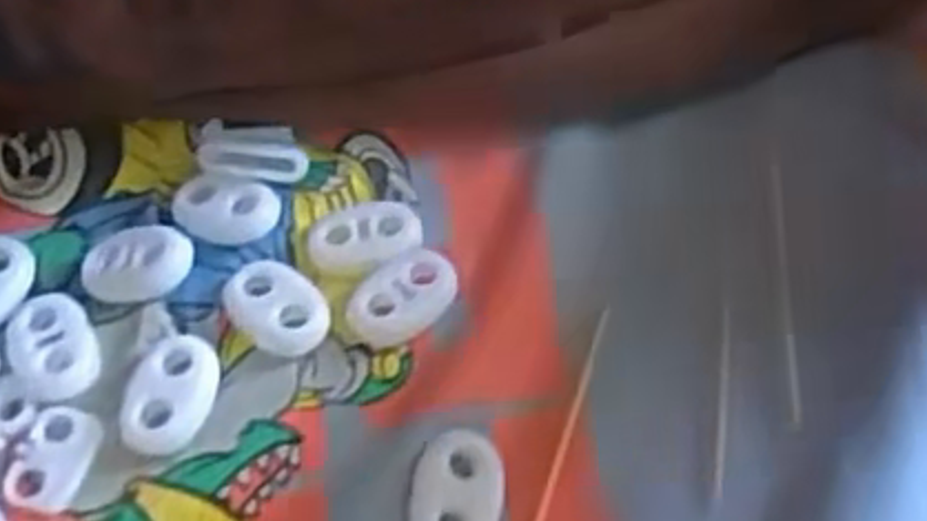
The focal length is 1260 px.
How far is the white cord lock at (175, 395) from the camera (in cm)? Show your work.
Opposite edges: (169, 337), (169, 455)
Real size ≈ 2.1 cm
Size in the image = 455 - 337 = 118 px
Distance from the camera = focal length * real size / size in the image = 1260 * 2.1 / 118 = 22.4 cm
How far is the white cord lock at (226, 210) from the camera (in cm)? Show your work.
Opposite edges: (171, 203), (279, 219)
Real size ≈ 2.2 cm
Size in the image = sqrt((279 - 171)^2 + (219 - 203)^2) = 109 px
Distance from the camera = focal length * real size / size in the image = 1260 * 2.2 / 109 = 25.4 cm
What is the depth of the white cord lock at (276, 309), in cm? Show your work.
Opposite edges: (235, 273), (319, 345)
Real size ≈ 2.1 cm
Size in the image = sqrt((319 - 235)^2 + (345 - 273)^2) = 111 px
Distance from the camera = focal length * real size / size in the image = 1260 * 2.1 / 111 = 23.8 cm
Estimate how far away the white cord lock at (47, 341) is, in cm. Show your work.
Opposite edges: (53, 293), (53, 401)
Real size ≈ 2.0 cm
Size in the image = 401 - 293 = 108 px
Distance from the camera = focal length * real size / size in the image = 1260 * 2.0 / 108 = 23.3 cm
